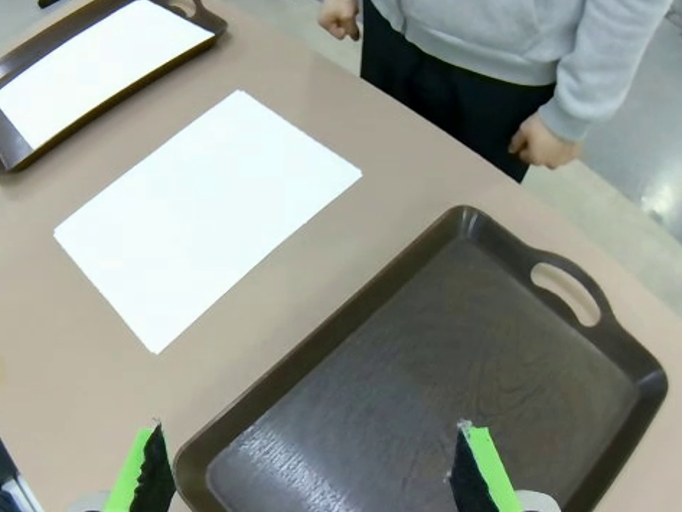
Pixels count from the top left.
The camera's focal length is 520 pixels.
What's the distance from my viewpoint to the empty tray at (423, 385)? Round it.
about 45 centimeters
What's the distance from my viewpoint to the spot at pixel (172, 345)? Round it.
about 47 centimeters
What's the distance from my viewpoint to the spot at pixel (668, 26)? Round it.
about 242 centimeters
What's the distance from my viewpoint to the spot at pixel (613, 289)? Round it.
about 51 centimeters
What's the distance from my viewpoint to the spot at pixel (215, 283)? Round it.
about 51 centimeters
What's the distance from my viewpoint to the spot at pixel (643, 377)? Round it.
about 44 centimeters
